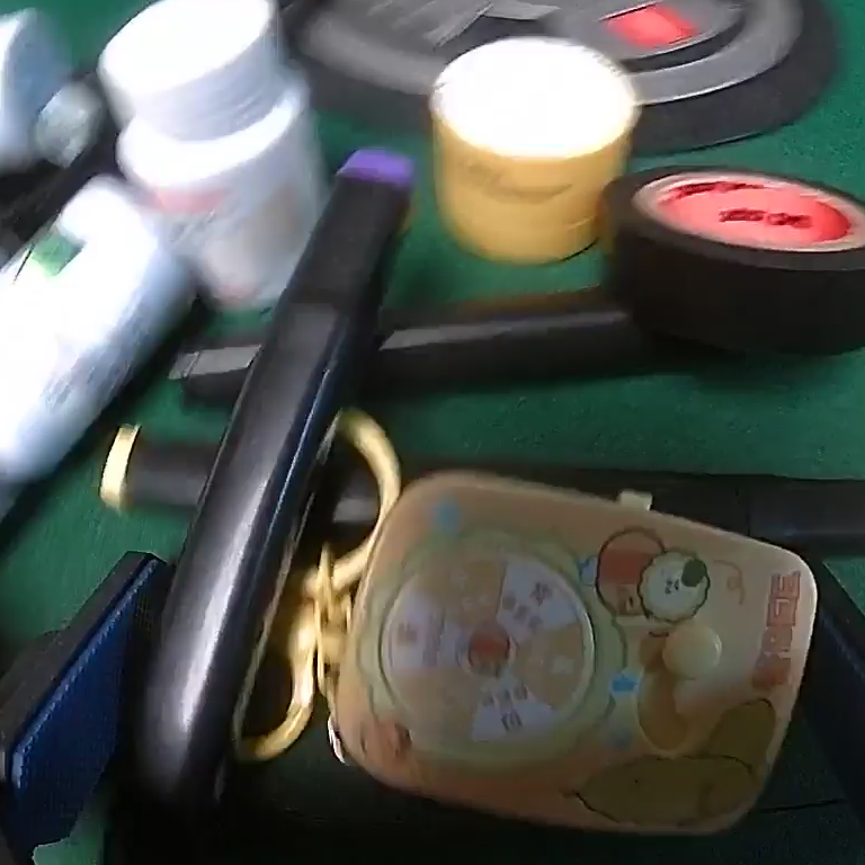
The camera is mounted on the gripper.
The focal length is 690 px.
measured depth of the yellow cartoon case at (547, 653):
8.7 cm
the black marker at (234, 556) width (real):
1.7 cm
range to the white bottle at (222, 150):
12.4 cm
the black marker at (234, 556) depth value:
9.8 cm
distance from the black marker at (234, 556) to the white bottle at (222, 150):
7.6 cm
